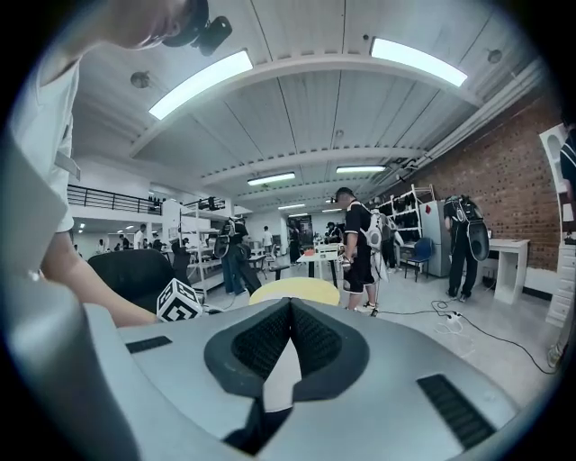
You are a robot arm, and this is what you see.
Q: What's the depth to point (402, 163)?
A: 275.2 centimetres.
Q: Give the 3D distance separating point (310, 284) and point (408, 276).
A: 276.7 centimetres.
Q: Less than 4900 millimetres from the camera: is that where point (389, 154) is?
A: Yes.
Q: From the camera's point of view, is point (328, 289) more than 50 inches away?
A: No.
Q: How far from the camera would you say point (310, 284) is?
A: 99.0 centimetres.
